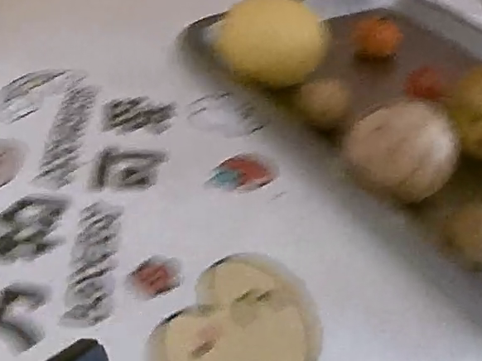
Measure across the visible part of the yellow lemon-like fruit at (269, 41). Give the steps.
True span ≈ 5.7 cm
Endpoints: (236, 77), (305, 4)
Span in the image = sqrt((305 - 236)^2 + (77 - 4)^2) = 100 px
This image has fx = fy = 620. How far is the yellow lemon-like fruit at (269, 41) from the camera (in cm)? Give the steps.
Depth = focal length * true span / span in the image = 620 * 5.7 / 100 = 35.3 cm
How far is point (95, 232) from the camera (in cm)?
25.0
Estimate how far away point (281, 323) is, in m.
0.23
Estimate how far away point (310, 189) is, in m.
0.29
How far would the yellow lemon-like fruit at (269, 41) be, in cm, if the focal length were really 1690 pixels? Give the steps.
Depth = focal length * true span / span in the image = 1690 * 5.7 / 100 = 96.3 cm
